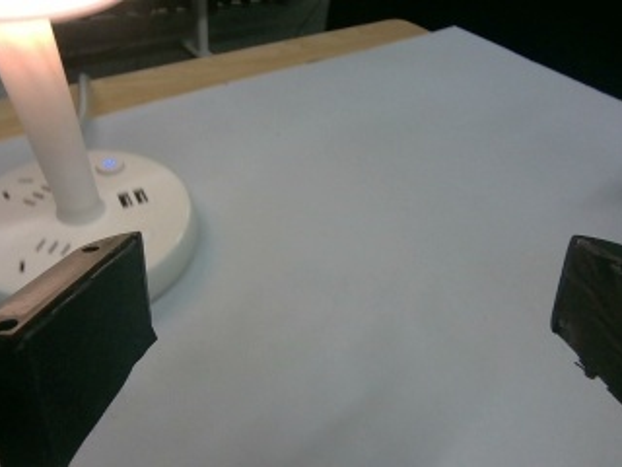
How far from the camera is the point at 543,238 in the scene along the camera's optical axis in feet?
1.018

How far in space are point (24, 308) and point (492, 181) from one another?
1.163ft

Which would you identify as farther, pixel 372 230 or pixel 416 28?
pixel 416 28

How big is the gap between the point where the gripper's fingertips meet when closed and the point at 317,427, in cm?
11.6

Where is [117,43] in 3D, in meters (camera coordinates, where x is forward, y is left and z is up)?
(1.730, 0.797, 0.782)

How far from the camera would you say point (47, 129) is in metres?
0.182

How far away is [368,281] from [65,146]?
17.7 cm

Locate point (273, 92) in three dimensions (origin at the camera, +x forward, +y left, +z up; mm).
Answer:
(408, 36, 136)

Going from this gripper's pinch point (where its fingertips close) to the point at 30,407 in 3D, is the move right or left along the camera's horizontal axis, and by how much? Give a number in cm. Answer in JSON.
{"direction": "left", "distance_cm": 5.0}

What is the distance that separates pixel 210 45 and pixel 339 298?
180.8 cm

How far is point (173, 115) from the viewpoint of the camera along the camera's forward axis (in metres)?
0.358

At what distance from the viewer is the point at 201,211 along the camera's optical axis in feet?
0.927

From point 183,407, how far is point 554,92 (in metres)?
0.526

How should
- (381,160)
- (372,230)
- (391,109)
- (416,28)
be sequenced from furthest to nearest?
(416,28) → (391,109) → (381,160) → (372,230)

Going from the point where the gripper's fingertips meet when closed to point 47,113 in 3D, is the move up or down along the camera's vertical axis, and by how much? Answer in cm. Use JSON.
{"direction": "up", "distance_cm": 5.8}

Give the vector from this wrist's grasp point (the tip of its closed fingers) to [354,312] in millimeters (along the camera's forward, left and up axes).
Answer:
(129, -16, -38)

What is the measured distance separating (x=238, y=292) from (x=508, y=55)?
1.711 feet

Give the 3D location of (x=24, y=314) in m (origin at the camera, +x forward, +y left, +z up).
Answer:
(0.062, 0.042, -0.012)

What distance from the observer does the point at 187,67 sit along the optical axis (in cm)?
46.4

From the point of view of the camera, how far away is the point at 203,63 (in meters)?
0.473

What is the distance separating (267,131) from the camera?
1.182 ft

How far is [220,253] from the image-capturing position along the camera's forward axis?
0.259 meters

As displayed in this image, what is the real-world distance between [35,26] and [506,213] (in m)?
0.312

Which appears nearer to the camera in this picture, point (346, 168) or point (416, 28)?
point (346, 168)

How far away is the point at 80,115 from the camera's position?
0.326 m

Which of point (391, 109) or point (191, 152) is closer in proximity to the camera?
point (191, 152)

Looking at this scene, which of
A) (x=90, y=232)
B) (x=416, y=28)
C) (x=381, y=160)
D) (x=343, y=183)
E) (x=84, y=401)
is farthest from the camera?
(x=416, y=28)
